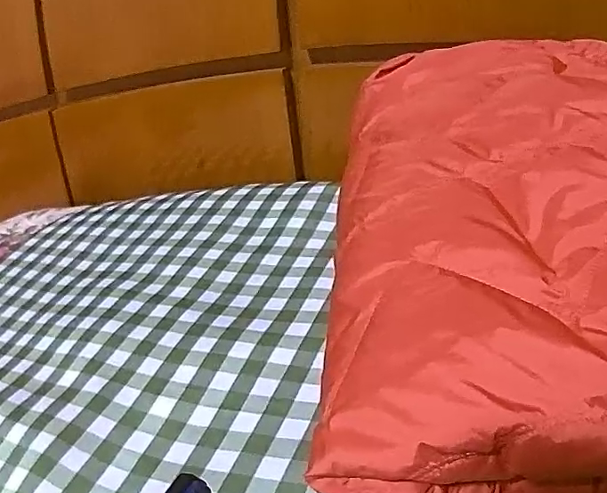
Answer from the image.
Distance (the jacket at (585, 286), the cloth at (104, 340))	32.1 centimetres.
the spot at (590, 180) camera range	20.6 centimetres.
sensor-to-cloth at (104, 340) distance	37.6 centimetres.
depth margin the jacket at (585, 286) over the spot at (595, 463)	2.8 centimetres.
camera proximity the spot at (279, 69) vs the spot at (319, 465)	The spot at (319, 465).
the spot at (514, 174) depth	22.8 centimetres.
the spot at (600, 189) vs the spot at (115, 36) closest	The spot at (600, 189).
